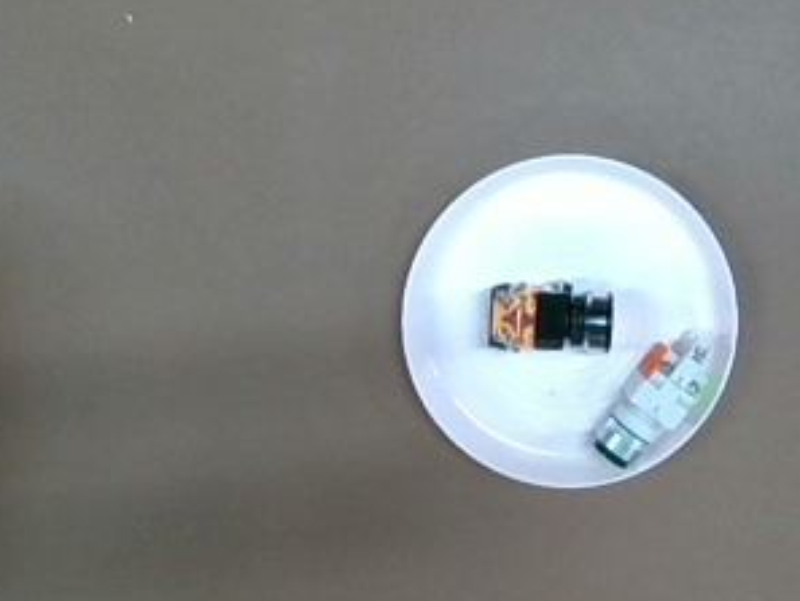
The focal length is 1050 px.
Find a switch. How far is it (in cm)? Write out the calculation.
Pixel: (655, 397)
Edges: (616, 465), (704, 336)
Size in pixels = sqrt((704 - 616)^2 + (465 - 336)^2) = 156 px
Actual size: about 8.6 cm
Depth = focal length * actual size / size in pixels = 1050 * 8.6 / 156 = 57.9 cm
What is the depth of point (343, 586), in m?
0.61
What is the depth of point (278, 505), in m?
0.60
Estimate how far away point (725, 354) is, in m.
0.57
